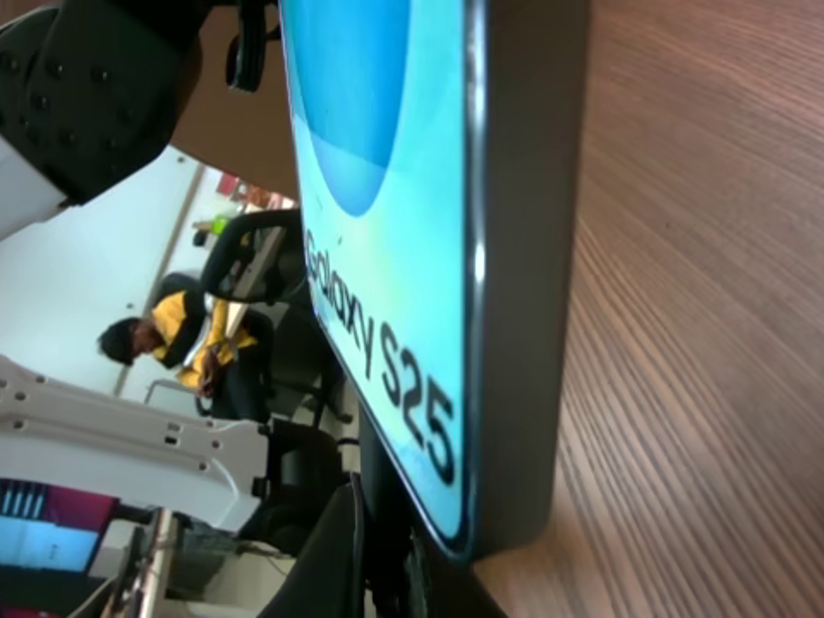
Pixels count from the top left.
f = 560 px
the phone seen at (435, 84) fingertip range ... 7.6 centimeters
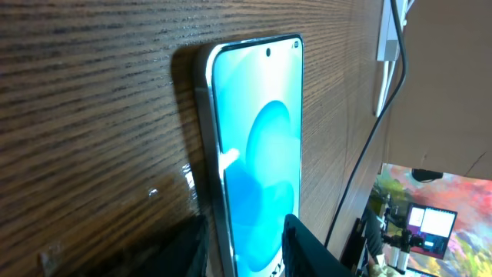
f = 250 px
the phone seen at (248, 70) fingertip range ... 5.9 centimeters
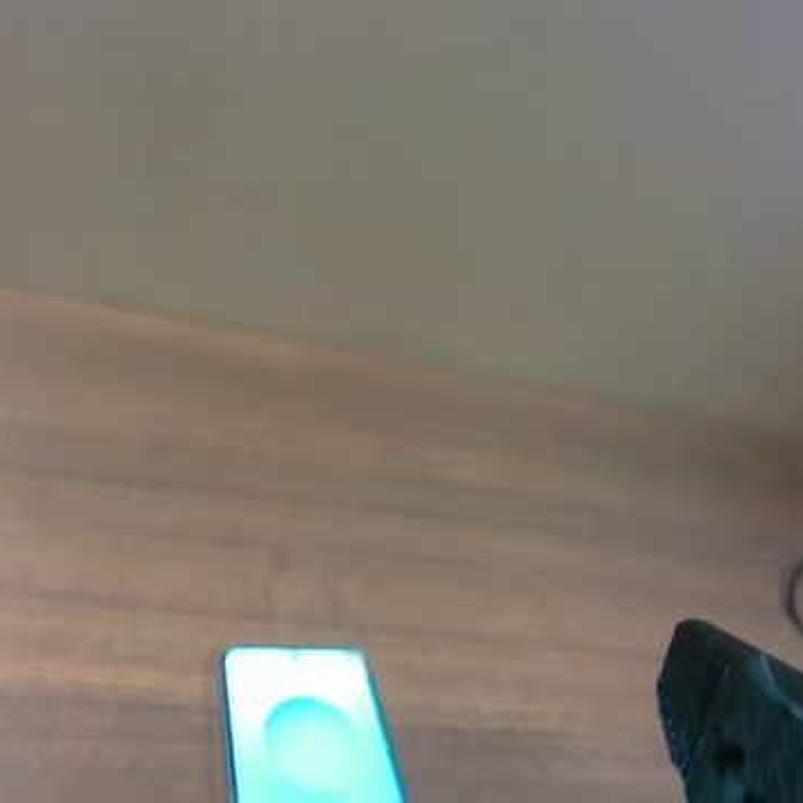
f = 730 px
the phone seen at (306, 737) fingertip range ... 23.0 centimeters
